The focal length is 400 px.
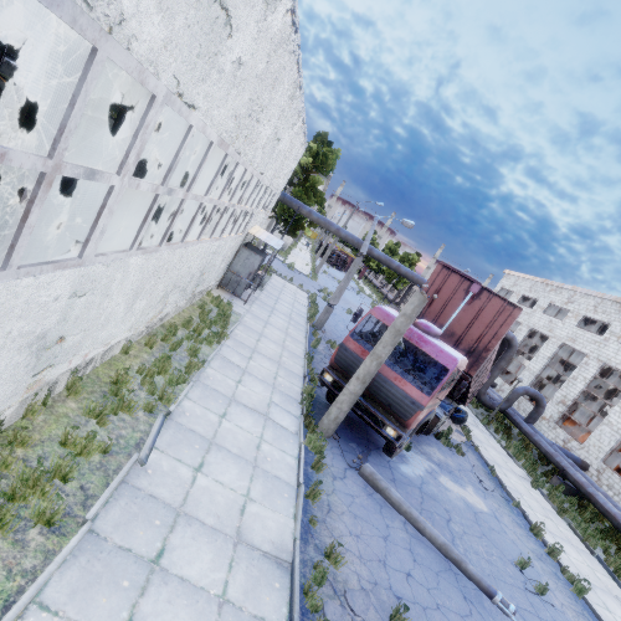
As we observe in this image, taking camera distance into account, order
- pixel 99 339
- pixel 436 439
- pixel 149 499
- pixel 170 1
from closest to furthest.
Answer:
pixel 170 1 < pixel 149 499 < pixel 99 339 < pixel 436 439

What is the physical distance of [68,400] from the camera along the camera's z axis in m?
6.76

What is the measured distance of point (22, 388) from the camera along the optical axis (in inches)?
213

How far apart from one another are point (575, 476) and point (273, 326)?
15885 mm

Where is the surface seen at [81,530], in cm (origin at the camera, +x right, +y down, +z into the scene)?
(-282, 271, 476)

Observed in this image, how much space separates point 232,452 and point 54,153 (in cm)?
629

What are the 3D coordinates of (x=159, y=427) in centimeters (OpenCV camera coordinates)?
(-283, 220, 732)

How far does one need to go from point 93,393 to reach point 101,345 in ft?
2.96

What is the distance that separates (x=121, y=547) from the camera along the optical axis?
16.5 feet

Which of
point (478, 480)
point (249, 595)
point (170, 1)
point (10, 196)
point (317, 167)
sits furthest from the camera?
point (317, 167)

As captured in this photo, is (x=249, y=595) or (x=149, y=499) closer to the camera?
(x=249, y=595)

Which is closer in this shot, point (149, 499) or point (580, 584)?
point (149, 499)

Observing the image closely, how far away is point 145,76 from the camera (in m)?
4.25

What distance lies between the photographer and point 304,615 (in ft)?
18.6

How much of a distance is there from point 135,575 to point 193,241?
722 centimetres

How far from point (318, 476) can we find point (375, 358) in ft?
10.4

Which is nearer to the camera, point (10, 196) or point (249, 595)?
point (249, 595)

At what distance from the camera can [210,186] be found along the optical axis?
8812 millimetres

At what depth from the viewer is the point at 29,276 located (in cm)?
418

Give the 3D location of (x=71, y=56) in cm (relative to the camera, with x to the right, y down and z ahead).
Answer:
(-1224, -1297, 1998)

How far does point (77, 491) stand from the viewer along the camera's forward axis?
5.36 metres

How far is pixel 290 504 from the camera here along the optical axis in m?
7.62

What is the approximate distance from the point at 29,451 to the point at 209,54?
6.01 meters
